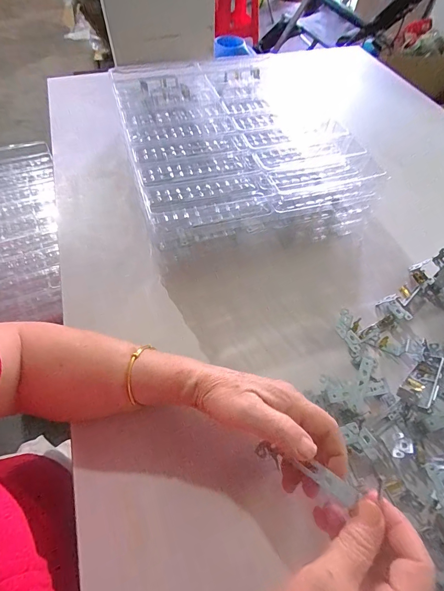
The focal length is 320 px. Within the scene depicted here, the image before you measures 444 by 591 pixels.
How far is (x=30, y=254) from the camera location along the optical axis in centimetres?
61.4

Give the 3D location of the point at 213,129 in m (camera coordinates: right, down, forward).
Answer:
(-0.014, -0.283, 0.540)

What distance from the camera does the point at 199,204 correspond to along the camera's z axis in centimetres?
44.7

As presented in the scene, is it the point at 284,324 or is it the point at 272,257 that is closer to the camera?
the point at 284,324

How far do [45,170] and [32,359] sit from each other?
0.651 m

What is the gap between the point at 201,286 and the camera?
45.4 centimetres

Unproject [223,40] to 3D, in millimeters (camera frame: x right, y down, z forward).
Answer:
(9, -1693, 2097)

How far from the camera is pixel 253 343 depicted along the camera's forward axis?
0.419 meters

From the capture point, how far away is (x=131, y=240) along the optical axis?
0.519 meters

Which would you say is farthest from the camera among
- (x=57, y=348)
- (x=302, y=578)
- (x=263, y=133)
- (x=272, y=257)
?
(x=263, y=133)

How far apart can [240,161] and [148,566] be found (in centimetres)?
51.8

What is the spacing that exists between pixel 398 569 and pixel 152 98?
2.381 ft

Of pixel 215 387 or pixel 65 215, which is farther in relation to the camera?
pixel 65 215

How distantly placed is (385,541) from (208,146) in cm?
52.6

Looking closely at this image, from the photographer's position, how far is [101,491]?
1.064ft

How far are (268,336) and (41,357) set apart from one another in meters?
0.268

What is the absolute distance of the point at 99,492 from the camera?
32.4 cm

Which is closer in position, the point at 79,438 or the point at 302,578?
the point at 302,578

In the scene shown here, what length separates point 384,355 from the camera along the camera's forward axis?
0.413 m

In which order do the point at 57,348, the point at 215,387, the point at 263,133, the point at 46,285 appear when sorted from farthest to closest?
the point at 46,285 → the point at 263,133 → the point at 57,348 → the point at 215,387

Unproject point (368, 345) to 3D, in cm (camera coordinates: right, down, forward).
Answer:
(19.3, 6.6, 41.9)

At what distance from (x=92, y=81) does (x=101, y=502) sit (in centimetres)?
94.9

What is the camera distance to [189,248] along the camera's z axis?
1.477 ft
